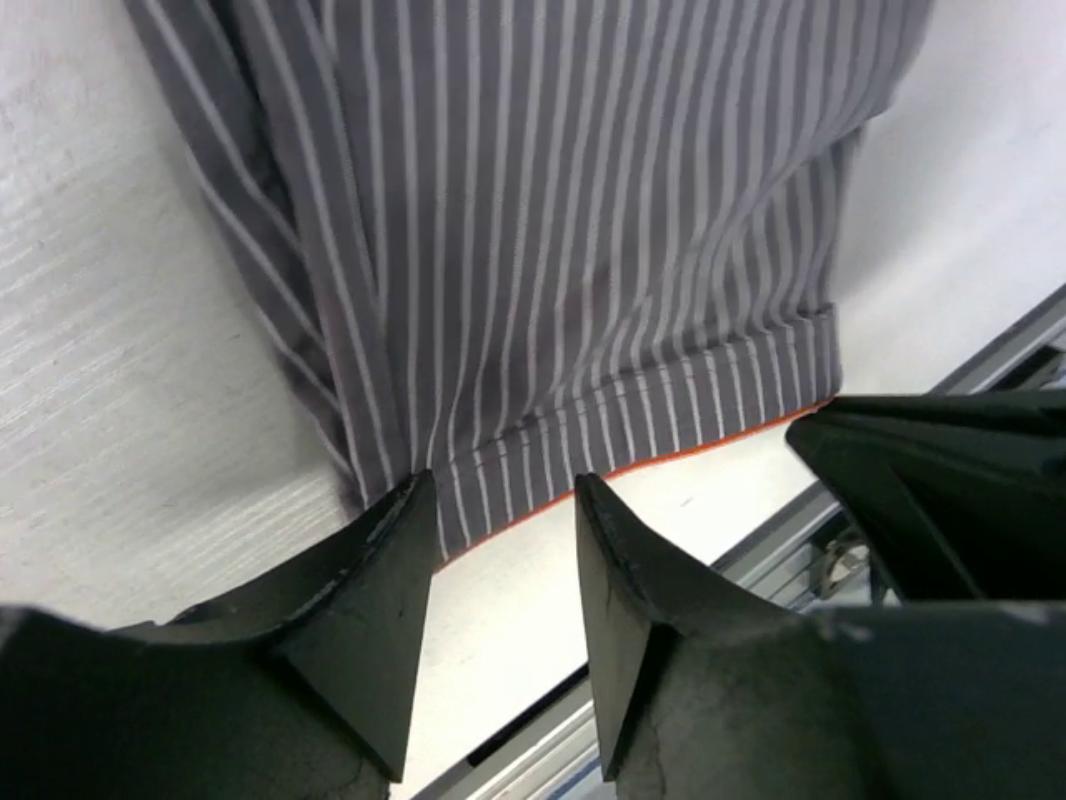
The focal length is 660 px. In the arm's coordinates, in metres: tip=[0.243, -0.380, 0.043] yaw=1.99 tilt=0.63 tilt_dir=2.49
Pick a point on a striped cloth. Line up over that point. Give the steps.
Striped cloth: pixel (530, 229)
Going straight down, the gripper lands at: (472, 442)
Error right in the picture ~ 0.013 m
Error up in the picture ~ 0.053 m
Picture right, in the arm's axes = (cos(yaw), sin(yaw)) = (cos(1.99), sin(1.99)) = (-0.407, 0.913)
Picture up, in the arm's axes = (-sin(yaw), cos(yaw)) = (-0.913, -0.407)
Move = error right * picture right + error up * picture up = 0.013 * (-0.407, 0.913) + 0.053 * (-0.913, -0.407) = (-0.054, -0.010) m
Target = tip + move = (0.243, -0.380) + (-0.054, -0.010) = (0.189, -0.390) m
Distance to move = sqrt((-0.054)**2 + (-0.010)**2) = 0.055 m
Lined up before the move (within 0.02 m)? 0.055 >= 0.02, so no
